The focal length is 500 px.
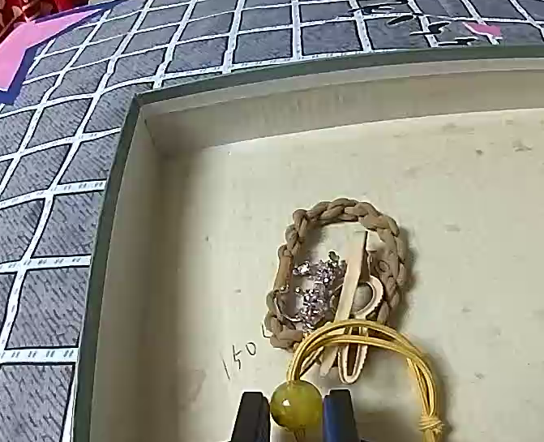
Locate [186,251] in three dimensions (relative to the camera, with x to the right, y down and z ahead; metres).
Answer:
(-0.031, 0.011, 0.181)

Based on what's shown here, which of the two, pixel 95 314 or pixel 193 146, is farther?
pixel 193 146

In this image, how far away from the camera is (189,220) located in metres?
0.192

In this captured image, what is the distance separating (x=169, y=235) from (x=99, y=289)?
5.1cm

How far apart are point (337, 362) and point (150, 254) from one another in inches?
3.10

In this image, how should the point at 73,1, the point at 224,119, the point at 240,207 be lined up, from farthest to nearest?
1. the point at 73,1
2. the point at 224,119
3. the point at 240,207

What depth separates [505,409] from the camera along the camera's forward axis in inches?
4.87

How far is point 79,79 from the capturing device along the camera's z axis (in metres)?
0.300

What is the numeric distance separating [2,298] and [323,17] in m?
0.247

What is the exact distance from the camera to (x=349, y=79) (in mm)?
204

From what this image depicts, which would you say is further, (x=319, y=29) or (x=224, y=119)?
(x=319, y=29)

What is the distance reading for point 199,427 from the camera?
0.442 feet

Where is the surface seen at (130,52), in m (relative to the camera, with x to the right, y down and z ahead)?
(-0.095, -0.114, 0.313)

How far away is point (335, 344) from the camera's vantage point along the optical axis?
13.9 cm

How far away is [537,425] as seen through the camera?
0.388 feet

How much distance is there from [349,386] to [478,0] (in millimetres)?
293

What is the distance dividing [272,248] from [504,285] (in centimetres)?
8.1

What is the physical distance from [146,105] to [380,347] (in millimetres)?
137

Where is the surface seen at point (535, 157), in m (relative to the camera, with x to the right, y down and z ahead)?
(0.110, -0.029, 0.190)

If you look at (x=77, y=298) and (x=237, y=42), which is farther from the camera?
(x=237, y=42)

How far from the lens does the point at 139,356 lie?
147 mm

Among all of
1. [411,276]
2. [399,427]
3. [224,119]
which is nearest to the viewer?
[399,427]

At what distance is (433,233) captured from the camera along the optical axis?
0.170m
